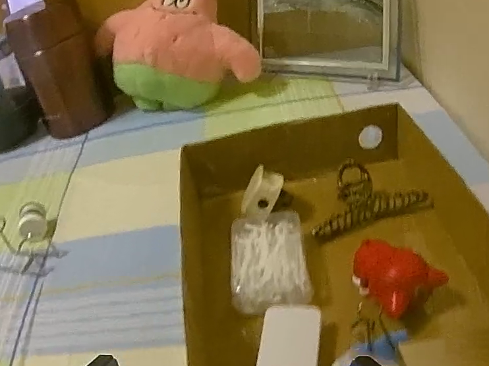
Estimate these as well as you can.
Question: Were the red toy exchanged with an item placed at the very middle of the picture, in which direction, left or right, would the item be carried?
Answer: Right

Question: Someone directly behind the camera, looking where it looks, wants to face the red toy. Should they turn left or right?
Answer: Right

